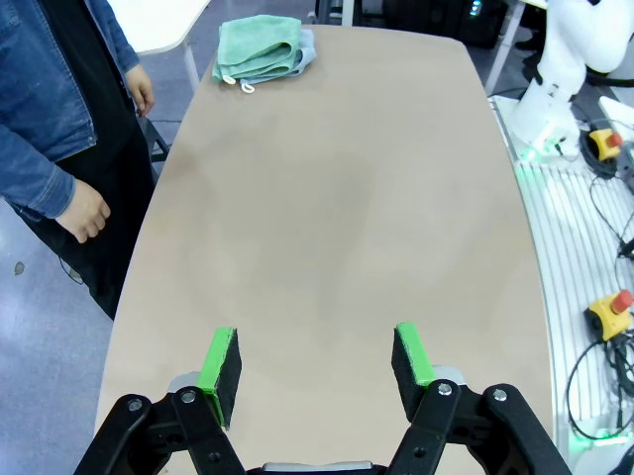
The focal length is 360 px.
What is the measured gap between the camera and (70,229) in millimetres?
471

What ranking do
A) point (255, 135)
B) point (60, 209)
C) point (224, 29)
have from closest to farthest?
point (60, 209), point (255, 135), point (224, 29)

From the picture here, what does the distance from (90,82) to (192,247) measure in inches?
12.97

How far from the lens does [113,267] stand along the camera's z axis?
0.712 metres

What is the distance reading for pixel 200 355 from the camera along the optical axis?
0.414 meters

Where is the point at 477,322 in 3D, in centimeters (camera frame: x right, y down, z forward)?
(21.3, 10.3, 43.2)

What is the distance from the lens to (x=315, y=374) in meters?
0.405

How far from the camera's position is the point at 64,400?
45.34 inches

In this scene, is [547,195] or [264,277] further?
[547,195]

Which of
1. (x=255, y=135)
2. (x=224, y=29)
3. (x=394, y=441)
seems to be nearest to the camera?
(x=394, y=441)

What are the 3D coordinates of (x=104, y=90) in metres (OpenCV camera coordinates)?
(-0.359, -0.261, 0.498)

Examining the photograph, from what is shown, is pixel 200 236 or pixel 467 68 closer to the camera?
pixel 200 236

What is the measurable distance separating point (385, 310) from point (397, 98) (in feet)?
1.366

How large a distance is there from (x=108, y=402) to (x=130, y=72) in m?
0.597

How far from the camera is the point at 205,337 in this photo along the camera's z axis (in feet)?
1.396

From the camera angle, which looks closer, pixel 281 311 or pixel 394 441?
pixel 394 441

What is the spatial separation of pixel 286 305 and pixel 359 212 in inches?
6.70

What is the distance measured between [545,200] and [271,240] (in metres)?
0.627

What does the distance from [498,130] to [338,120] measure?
0.311m

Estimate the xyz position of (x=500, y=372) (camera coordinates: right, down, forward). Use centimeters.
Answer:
(23.6, 16.5, 39.8)

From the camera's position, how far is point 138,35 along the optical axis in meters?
0.810

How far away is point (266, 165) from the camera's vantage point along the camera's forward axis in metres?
0.555

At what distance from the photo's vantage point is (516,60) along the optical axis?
85.47 inches
